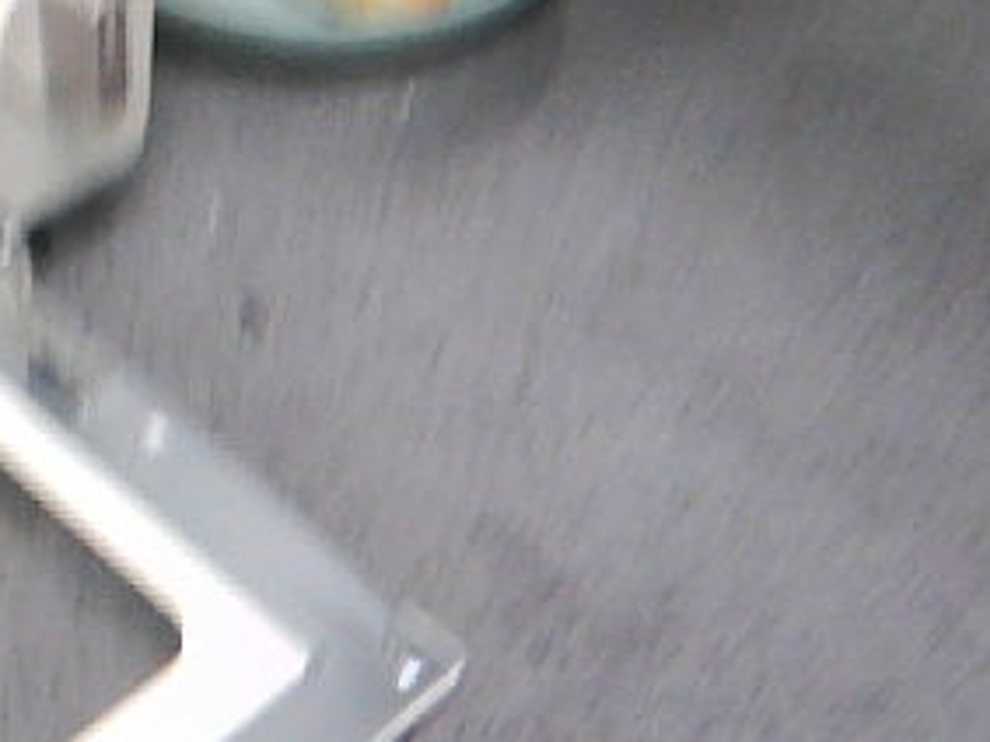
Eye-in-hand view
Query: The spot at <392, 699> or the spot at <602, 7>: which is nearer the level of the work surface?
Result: The spot at <602, 7>
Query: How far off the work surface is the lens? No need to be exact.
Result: 12 inches
